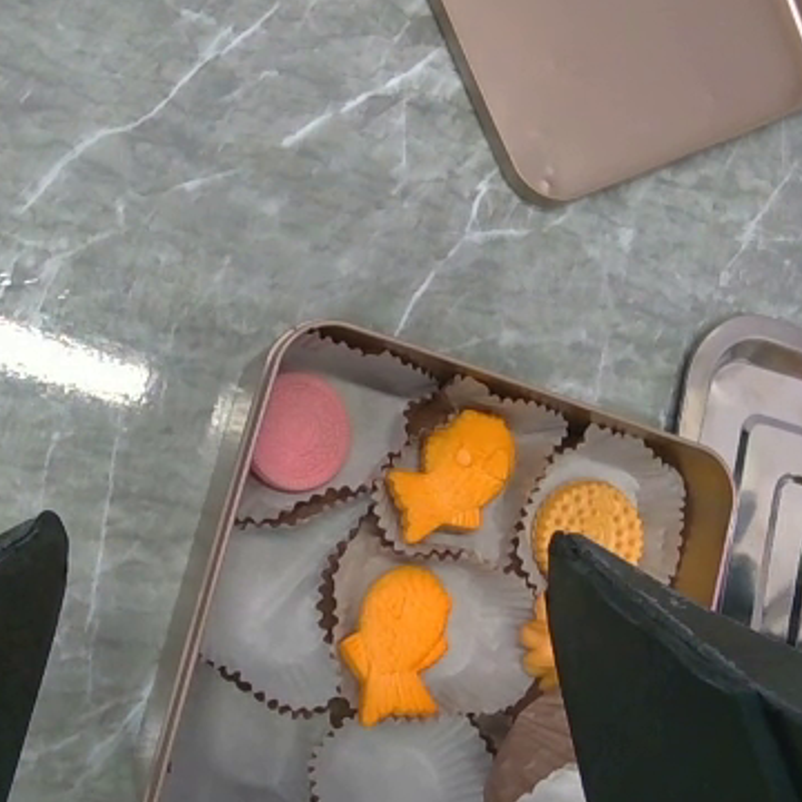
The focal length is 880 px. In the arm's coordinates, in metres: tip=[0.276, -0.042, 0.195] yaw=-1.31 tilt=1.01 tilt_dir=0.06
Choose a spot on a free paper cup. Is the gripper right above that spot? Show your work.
Free paper cup: at (411, 796)
Going straight down, the gripper lands at: (175, 532)
Error right in the picture ≈ 0.088 m
Error up in the picture ≈ -0.098 m
Picture right, in the arm's axes = (cos(yaw), sin(yaw)) = (cos(-1.31), sin(-1.31)) = (0.258, -0.966)
Picture up, in the arm's axes = (-sin(yaw), cos(yaw)) = (0.966, 0.258)
Move = error right × picture right + error up × picture up = 0.088 × (0.258, -0.966) + (-0.098) × (0.966, 0.258) = (-0.072, -0.110) m
Goal = tip + move = (0.276, -0.042) + (-0.072, -0.110) = (0.204, -0.152) m
Length of the move = √((-0.072)² + (-0.110)²) = 0.131 m
Lined up (within 0.02 m)? 0.131 ≥ 0.02, so no
